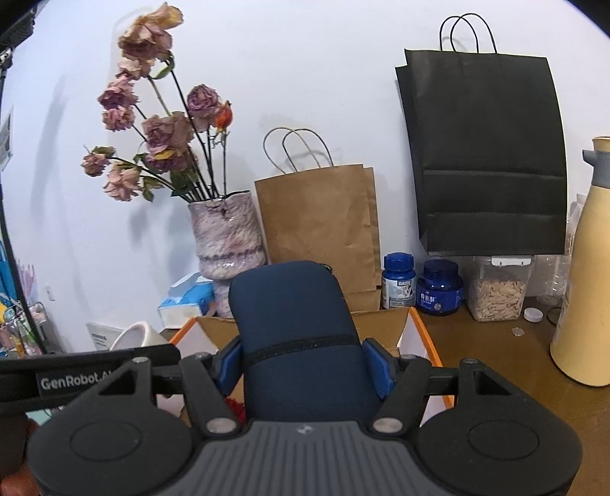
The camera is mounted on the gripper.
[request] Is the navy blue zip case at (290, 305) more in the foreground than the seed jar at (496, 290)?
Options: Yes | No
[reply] Yes
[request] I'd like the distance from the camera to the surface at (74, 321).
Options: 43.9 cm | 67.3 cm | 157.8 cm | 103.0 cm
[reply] 103.0 cm
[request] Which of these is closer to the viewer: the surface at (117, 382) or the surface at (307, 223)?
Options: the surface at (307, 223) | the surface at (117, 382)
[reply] the surface at (117, 382)
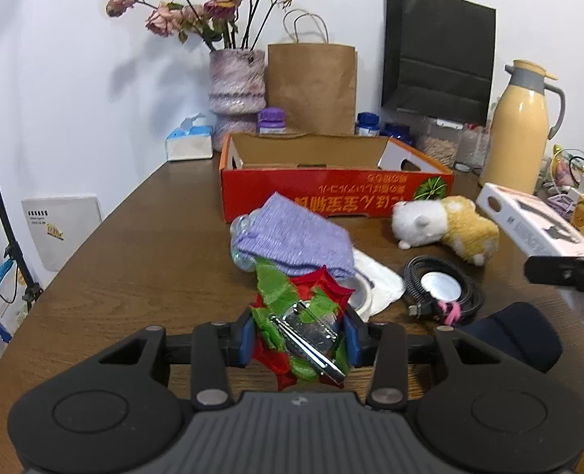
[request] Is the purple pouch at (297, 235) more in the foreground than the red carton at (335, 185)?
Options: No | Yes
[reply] Yes
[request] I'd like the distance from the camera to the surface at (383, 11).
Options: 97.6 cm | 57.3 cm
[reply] 57.3 cm
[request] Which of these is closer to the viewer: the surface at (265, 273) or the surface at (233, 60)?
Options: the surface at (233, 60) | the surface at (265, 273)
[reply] the surface at (265, 273)
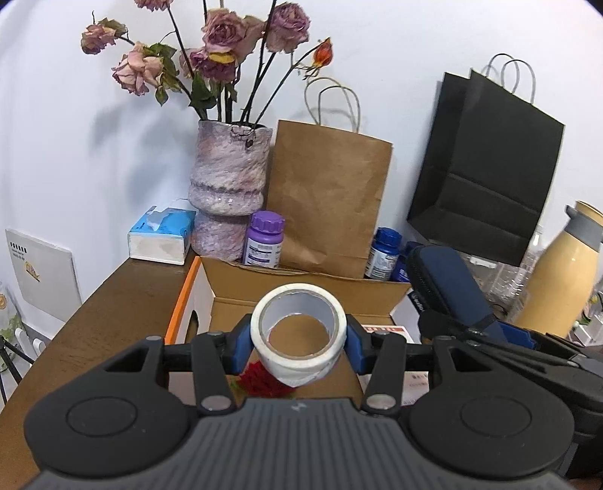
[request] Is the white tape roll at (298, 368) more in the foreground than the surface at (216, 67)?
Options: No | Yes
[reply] Yes
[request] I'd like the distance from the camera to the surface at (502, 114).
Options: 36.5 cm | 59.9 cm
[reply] 36.5 cm
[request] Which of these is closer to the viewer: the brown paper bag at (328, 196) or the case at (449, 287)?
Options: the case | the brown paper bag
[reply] the case
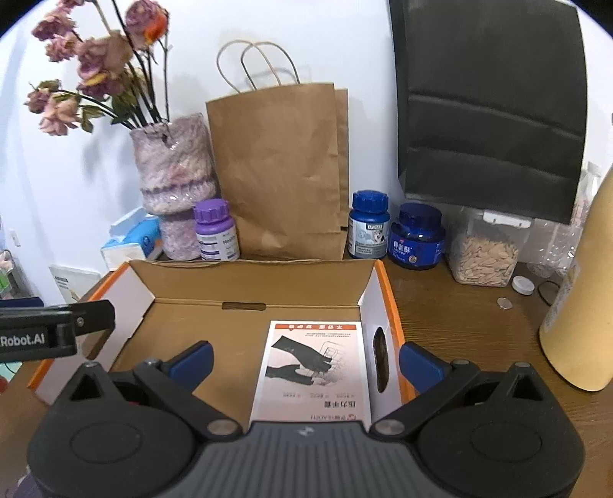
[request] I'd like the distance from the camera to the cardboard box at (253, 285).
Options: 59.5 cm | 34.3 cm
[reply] 34.3 cm
